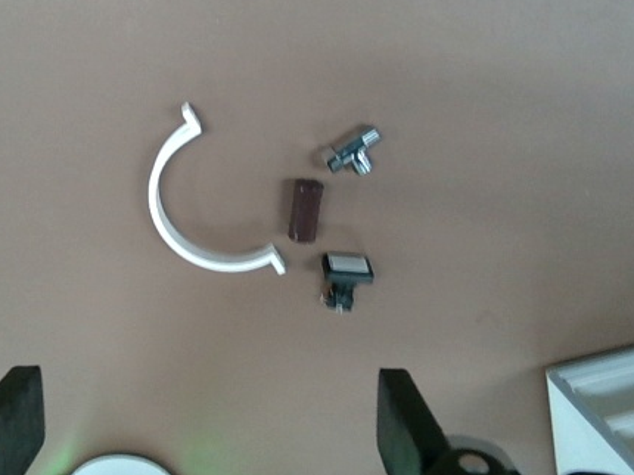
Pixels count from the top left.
Estimate the left/right move needed to align the gripper with the dark brown cylinder. I need it in cm. Round it.
=> Right 7 centimeters.
If the gripper moves 20 centimeters in the direction it points, is it still short of the white curved clip, or not?
=> Yes.
remaining fingertip advance to the dark brown cylinder, in cm? Round it.
=> 41 centimeters.
